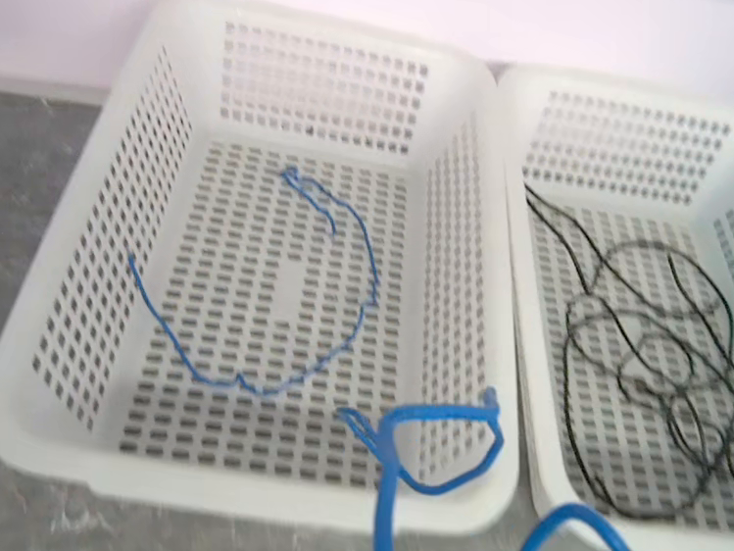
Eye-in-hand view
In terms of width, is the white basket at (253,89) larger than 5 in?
yes
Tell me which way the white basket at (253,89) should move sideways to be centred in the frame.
right
